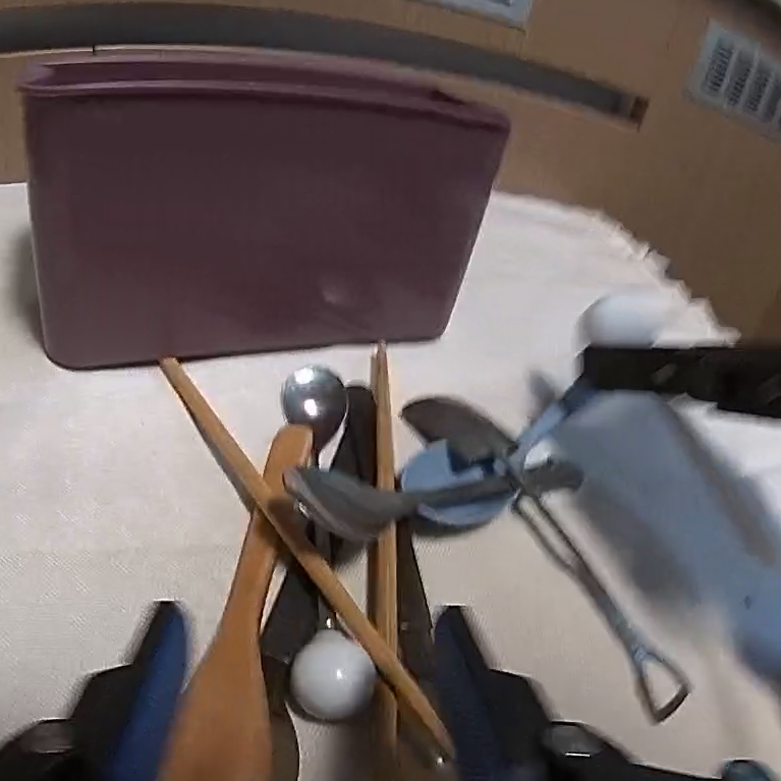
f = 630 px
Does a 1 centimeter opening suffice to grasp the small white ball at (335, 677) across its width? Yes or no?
no
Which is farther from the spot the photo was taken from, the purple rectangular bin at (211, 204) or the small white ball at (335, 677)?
purple rectangular bin
